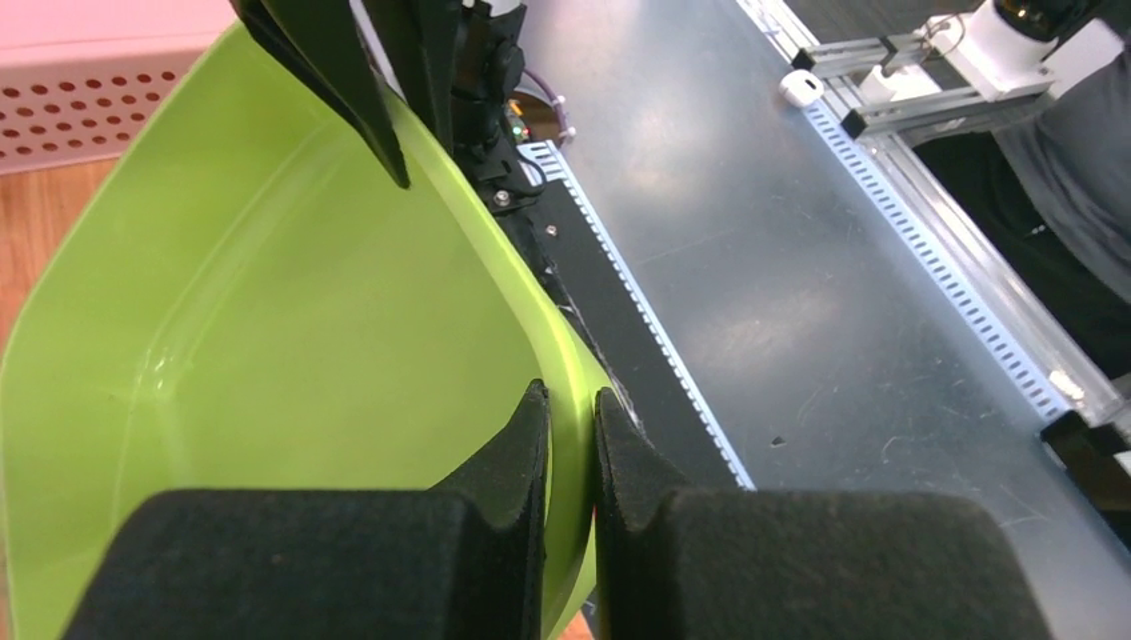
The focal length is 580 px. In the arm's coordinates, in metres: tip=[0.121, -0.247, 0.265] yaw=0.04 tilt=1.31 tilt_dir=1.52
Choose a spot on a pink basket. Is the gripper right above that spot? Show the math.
Pink basket: at (96, 54)
Going straight down, the gripper lands at: (450, 508)
Error right in the image ≈ -0.267 m
Error up in the image ≈ 0.271 m
Image right, in the arm's axes = (cos(yaw), sin(yaw)) = (cos(0.04), sin(0.04)) = (0.999, 0.040)
Image up, in the arm's axes = (-sin(yaw), cos(yaw)) = (-0.040, 0.999)
Move = error right * image right + error up * image up = -0.267 * (0.999, 0.040) + 0.271 * (-0.040, 0.999) = (-0.278, 0.260) m
New position = tip + move = (0.121, -0.247) + (-0.278, 0.260) = (-0.157, 0.013) m
Length of the move = sqrt((-0.278)^2 + 0.260^2) = 0.381 m
Lined up (within 0.02 m)? 0.381 >= 0.02, so no
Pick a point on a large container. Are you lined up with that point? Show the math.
Large container: at (292, 327)
Going straight down, the gripper lands at: (450, 508)
Error right in the image ≈ -0.087 m
Error up in the image ≈ 0.048 m
Image right, in the arm's axes = (cos(yaw), sin(yaw)) = (cos(0.04), sin(0.04)) = (0.999, 0.040)
Image up, in the arm's axes = (-sin(yaw), cos(yaw)) = (-0.040, 0.999)
Move = error right * image right + error up * image up = -0.087 * (0.999, 0.040) + 0.048 * (-0.040, 0.999) = (-0.089, 0.044) m
New position = tip + move = (0.121, -0.247) + (-0.089, 0.044) = (0.032, -0.203) m
Length of the move = sqrt((-0.089)^2 + 0.044^2) = 0.099 m
Lined up (within 0.02 m)? 0.099 >= 0.02, so no
